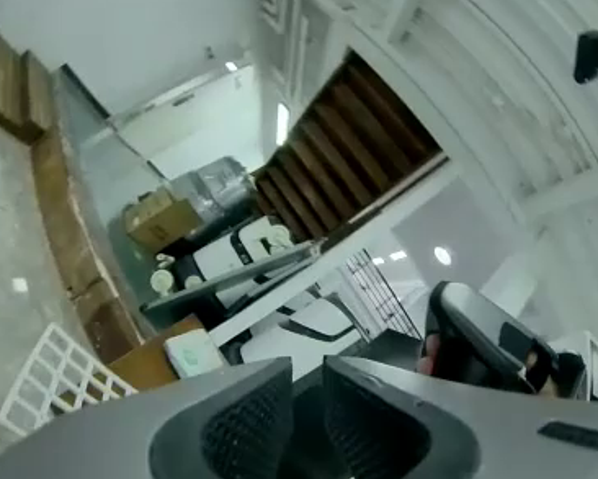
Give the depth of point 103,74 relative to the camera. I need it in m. roughly 1.968 meters
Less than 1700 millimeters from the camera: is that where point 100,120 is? no
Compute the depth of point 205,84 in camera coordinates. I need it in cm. roughly 291.8 centimeters
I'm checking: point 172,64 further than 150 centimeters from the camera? yes
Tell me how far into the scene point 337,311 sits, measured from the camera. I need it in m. roughly 1.744 meters
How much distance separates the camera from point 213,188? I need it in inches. roughly 91.7 inches
